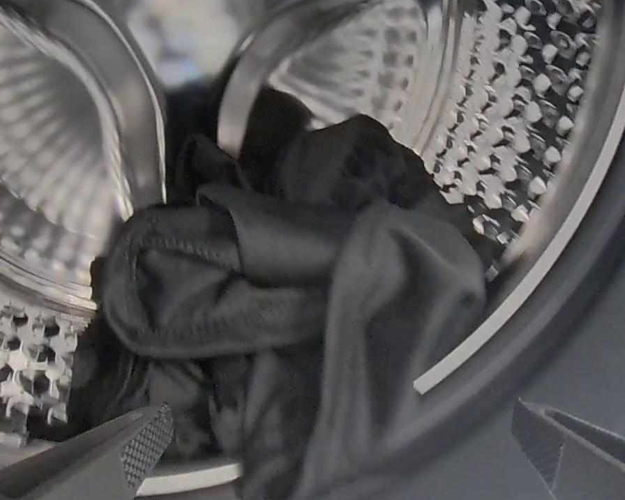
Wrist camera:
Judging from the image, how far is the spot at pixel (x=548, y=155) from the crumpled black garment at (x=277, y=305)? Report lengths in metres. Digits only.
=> 0.243
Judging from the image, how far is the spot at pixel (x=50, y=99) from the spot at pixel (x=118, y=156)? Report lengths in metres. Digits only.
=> 0.061
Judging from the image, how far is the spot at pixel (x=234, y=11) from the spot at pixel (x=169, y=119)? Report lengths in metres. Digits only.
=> 0.083
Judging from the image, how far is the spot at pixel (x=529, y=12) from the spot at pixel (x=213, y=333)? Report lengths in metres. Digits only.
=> 0.313
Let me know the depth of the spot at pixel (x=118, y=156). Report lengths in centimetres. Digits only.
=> 23.1
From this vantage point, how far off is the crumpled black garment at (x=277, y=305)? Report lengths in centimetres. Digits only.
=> 12.2
